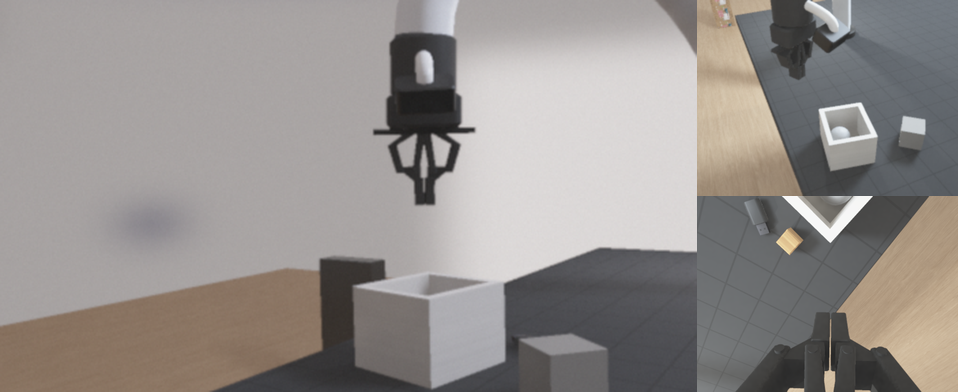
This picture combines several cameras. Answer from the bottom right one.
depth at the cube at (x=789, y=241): 0.181 m
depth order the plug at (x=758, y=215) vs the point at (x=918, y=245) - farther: the point at (x=918, y=245)
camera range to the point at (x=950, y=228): 0.981 m
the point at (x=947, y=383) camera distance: 1.694 m
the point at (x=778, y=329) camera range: 0.268 m
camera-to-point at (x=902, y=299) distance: 1.224 m
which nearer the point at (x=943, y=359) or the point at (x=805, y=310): the point at (x=805, y=310)
